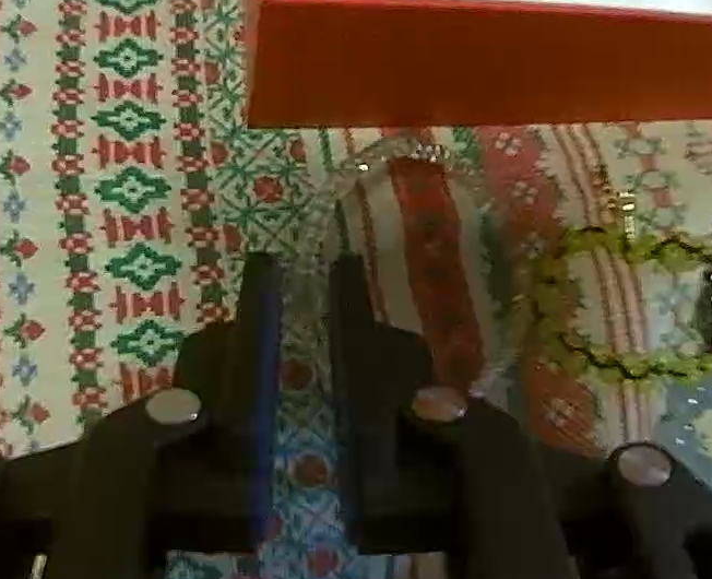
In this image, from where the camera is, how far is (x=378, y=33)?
0.116m

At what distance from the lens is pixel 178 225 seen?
0.148m

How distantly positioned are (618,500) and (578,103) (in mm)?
117

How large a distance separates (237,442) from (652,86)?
133mm

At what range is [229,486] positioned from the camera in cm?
7.6

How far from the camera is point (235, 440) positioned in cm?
8.1

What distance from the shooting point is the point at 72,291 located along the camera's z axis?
0.141m

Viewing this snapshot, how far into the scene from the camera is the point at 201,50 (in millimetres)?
156

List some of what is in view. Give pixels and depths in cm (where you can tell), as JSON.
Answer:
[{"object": "yellow-green bead necklace", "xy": [591, 294]}, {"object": "clear bead bracelet", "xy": [393, 164]}, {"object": "red box", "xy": [547, 74], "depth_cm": 14.0}]

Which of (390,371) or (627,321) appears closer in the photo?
(390,371)

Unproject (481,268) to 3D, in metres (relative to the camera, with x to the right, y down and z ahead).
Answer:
(0.030, -0.004, 0.162)

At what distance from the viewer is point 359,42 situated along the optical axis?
119mm

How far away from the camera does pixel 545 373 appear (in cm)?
16.3

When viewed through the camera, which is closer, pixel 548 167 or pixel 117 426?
pixel 117 426

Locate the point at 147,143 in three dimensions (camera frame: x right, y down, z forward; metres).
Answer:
(-0.048, -0.033, 0.149)

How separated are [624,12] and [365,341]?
0.081 m

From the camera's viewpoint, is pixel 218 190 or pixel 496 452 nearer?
pixel 496 452

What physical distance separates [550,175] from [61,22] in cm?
13.2
